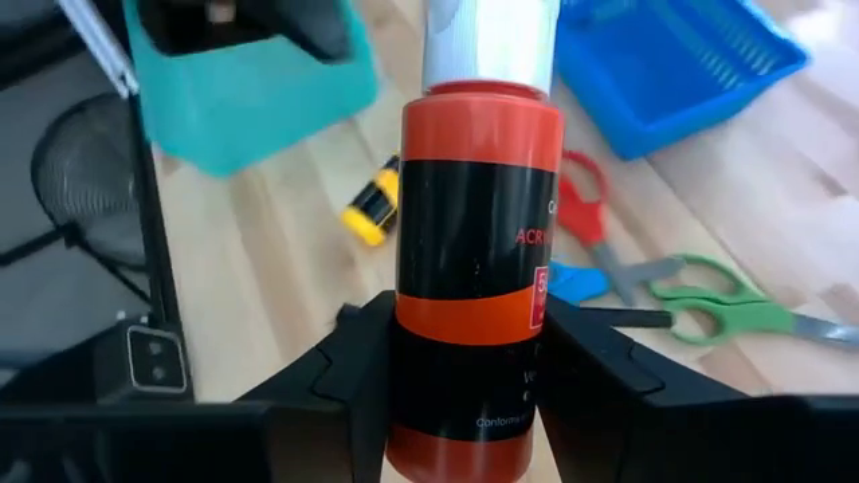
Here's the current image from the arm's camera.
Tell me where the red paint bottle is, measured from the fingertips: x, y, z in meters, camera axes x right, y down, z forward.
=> (-0.001, -0.039, -0.034)
